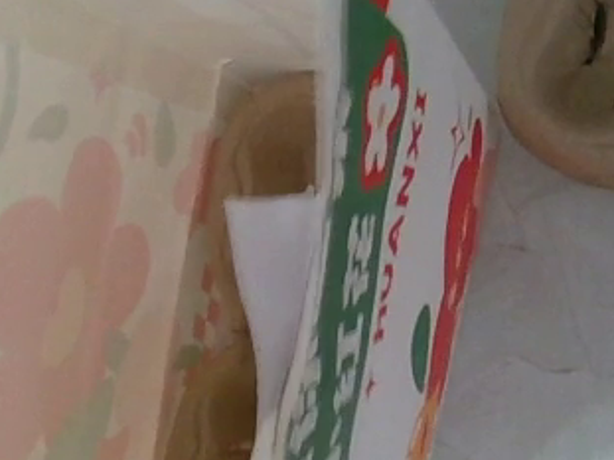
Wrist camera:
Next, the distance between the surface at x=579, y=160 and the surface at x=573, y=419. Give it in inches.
5.0
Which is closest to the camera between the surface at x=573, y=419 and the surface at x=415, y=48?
surface at x=415, y=48
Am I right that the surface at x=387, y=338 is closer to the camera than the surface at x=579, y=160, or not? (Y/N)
Y
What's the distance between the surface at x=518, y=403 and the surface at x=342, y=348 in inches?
9.1
